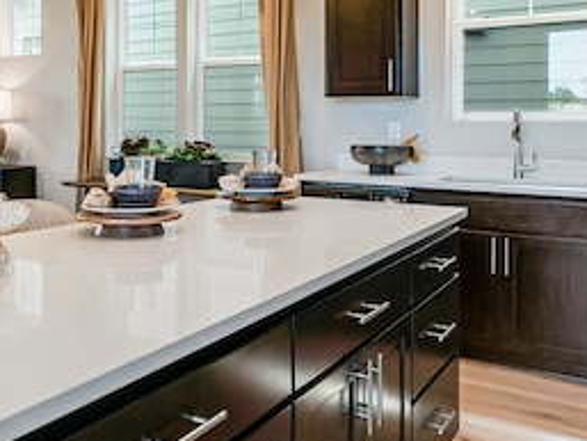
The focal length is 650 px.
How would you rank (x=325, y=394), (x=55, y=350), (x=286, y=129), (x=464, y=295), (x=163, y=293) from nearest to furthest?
(x=55, y=350) < (x=163, y=293) < (x=325, y=394) < (x=464, y=295) < (x=286, y=129)

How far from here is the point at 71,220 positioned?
216cm

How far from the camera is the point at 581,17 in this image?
3774 millimetres

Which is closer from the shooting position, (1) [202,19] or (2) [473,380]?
(2) [473,380]

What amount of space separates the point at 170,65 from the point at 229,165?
1.09 m

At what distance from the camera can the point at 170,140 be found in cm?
531

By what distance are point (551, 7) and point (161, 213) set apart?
3007 millimetres

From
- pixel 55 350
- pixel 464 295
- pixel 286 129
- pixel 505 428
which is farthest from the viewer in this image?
pixel 286 129

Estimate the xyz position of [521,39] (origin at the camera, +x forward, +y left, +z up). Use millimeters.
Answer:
(3957, -1341, 1092)

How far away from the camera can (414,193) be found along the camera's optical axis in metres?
3.67

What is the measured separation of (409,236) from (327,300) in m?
0.53

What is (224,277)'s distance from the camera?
1.38 metres

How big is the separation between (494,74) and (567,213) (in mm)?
1106

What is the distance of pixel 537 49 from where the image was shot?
3933 mm

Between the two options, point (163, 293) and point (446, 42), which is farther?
point (446, 42)

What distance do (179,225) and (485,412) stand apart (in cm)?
178

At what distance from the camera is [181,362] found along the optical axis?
1054 mm

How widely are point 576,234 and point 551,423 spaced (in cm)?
89

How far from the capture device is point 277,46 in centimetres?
442

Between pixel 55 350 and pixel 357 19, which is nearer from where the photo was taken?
pixel 55 350

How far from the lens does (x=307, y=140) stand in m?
4.58

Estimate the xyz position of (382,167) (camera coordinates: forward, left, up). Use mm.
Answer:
(4116, -528, 344)

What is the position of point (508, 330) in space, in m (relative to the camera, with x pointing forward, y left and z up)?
(3.59, -1.06, -0.52)
